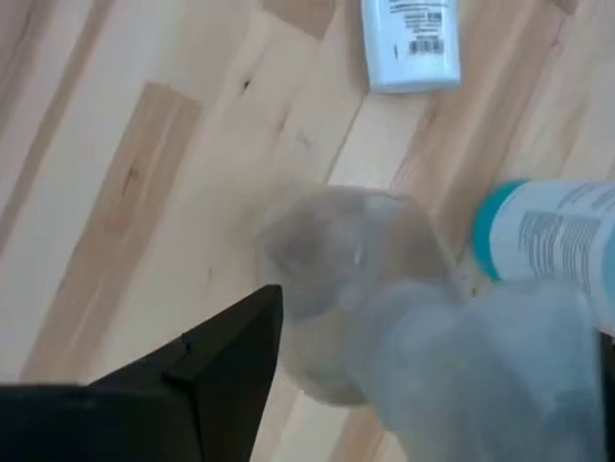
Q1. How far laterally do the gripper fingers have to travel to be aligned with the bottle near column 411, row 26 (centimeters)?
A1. I'd say 3.2 cm to the right.

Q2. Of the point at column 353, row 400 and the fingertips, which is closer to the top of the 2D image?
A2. The fingertips are nearer the top of the 2D image than the point at column 353, row 400.

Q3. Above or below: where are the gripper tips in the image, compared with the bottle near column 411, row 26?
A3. In the image, the gripper tips are below the bottle near column 411, row 26.

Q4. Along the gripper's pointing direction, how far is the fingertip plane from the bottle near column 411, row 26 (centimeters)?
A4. Around 19.7 cm forward.

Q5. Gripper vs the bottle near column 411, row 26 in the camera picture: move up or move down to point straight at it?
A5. The gripper should go up.

